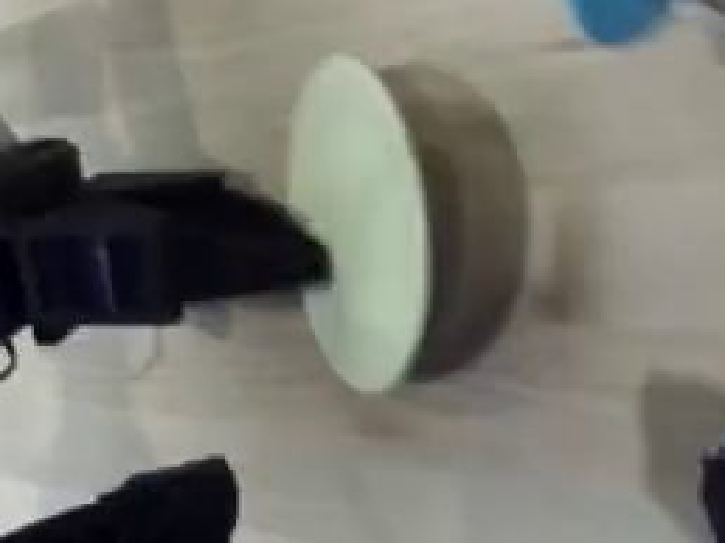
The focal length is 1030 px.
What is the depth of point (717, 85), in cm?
30.9
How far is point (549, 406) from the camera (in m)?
0.351
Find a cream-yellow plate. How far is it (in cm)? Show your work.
Position in the image: (358, 203)
Opposite edges: (332, 57), (392, 390)
Size in pixels = √((392 - 332)² + (390 - 57)²) = 338 px
Real size ≈ 11.7 cm
Distance from the camera = focal length × real size / size in pixels = 1030 × 11.7 / 338 = 35.7 cm
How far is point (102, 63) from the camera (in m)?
0.474
